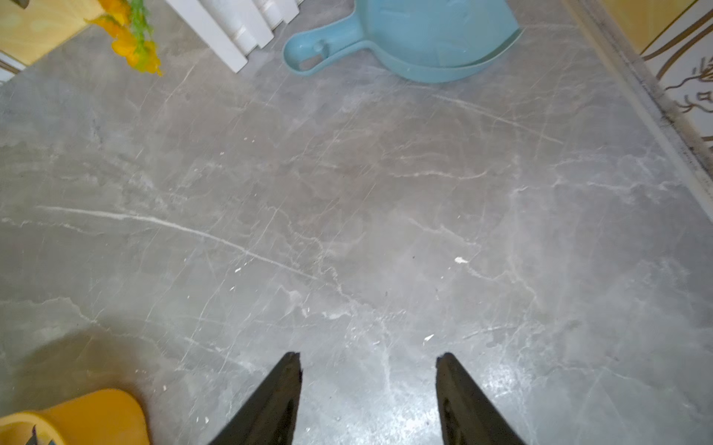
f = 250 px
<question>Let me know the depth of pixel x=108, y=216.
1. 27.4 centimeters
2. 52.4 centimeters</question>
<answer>1</answer>
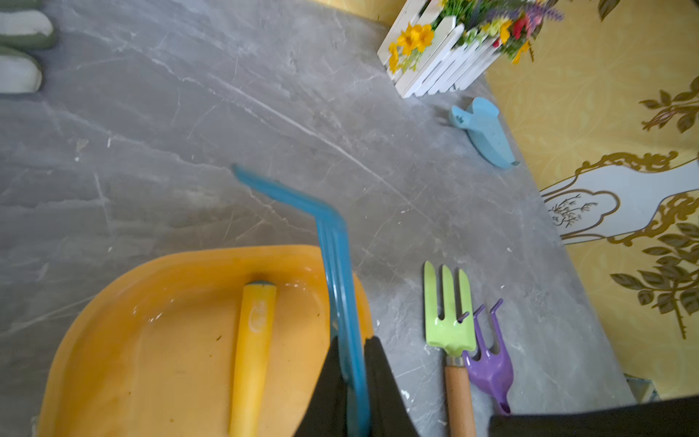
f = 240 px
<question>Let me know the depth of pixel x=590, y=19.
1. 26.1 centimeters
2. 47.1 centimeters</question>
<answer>2</answer>
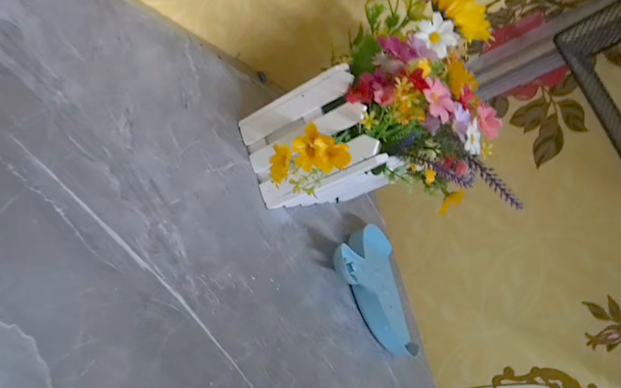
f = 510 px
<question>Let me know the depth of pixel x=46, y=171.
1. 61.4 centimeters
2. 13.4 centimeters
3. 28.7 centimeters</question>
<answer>3</answer>
